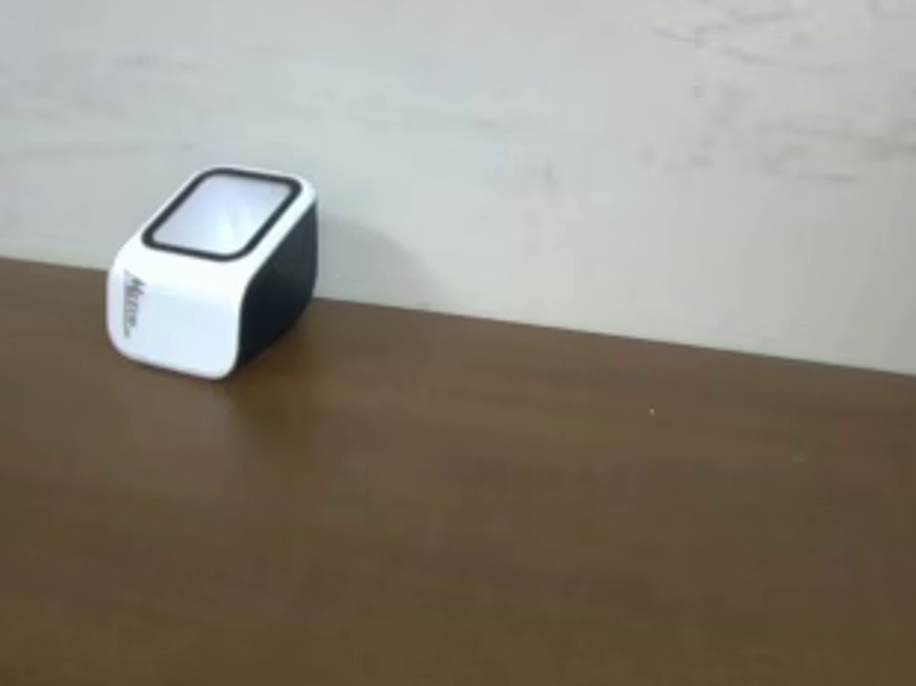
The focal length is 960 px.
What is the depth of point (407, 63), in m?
0.574
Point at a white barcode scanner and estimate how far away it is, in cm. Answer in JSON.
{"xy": [213, 269], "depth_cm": 52.7}
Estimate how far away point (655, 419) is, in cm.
52.7
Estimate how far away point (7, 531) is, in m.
0.416
